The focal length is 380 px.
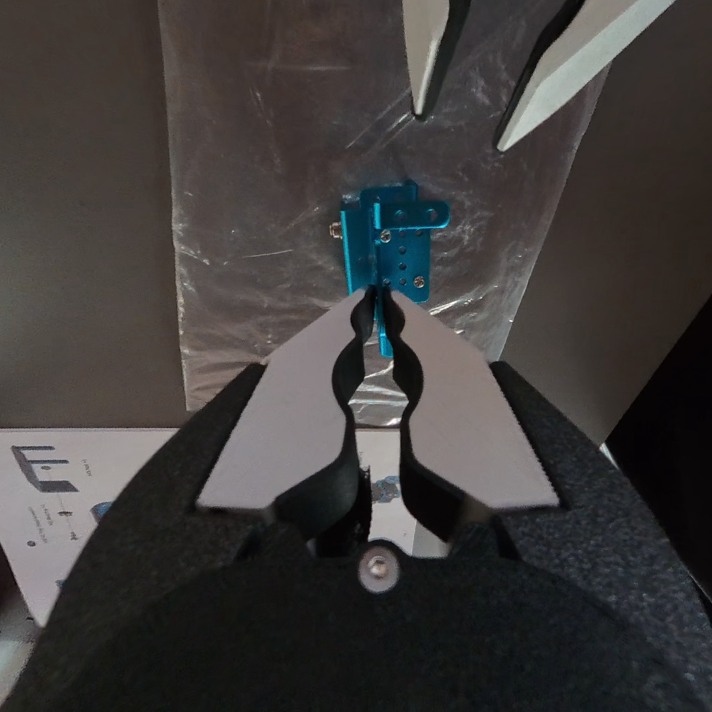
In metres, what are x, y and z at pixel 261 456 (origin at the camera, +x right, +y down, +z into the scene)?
(-0.017, 0.019, 0.075)

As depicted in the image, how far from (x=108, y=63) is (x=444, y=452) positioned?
0.18 m

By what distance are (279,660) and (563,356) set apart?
0.717ft

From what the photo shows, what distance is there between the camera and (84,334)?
0.20 metres

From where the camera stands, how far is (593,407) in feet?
0.78

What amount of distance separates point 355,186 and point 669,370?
0.736 feet

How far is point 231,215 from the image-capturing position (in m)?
0.17

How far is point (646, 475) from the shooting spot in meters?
0.25

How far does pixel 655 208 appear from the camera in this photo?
17.0cm

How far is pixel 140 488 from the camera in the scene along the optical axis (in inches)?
2.80

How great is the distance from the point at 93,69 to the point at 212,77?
1.72 inches

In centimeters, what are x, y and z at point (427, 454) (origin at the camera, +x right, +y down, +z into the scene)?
(1.4, 1.9, 7.3)

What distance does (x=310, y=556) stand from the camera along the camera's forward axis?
6.1 centimetres

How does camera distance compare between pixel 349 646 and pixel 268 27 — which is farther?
pixel 268 27

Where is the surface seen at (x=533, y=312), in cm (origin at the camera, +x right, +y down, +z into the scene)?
(10.0, -2.5, 20.1)

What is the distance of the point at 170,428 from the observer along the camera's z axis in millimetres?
240

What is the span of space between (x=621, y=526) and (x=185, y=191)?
18.8cm

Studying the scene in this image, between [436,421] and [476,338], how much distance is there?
5.58 inches

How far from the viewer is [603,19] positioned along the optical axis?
0.07 metres
